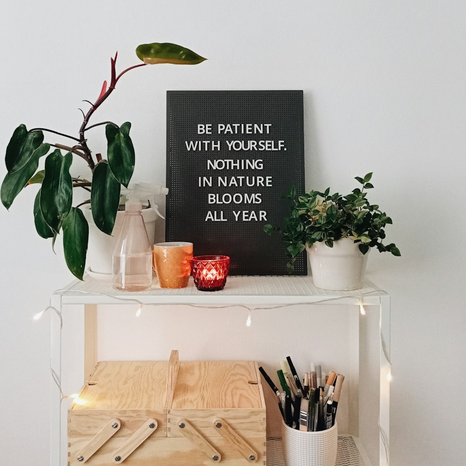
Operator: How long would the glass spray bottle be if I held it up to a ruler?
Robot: about 0.21 metres
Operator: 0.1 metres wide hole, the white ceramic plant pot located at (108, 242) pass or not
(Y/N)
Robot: N
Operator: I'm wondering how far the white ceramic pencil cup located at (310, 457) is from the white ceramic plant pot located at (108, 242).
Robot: about 0.58 metres
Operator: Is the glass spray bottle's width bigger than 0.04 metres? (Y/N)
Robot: Y
